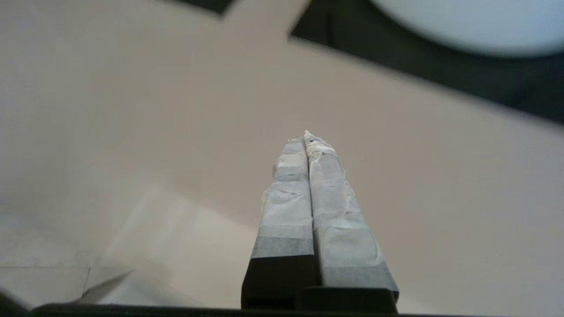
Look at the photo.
Measured from the camera, the counter at [176, 105] is 0.276 m away.
From where the picture was taken, the spot at [129, 268] is about 0.214 m away.
The straight-line distance between the spot at [203, 259] and the spot at [73, 138] is 0.172 m.
The camera sees the spot at [73, 138] at a depth of 0.262 m.
As the crow flies, the counter at [176, 105] to the spot at [153, 79] is 0.045 m.
The distance from the camera to the spot at [187, 81] comes out to 0.289 m.
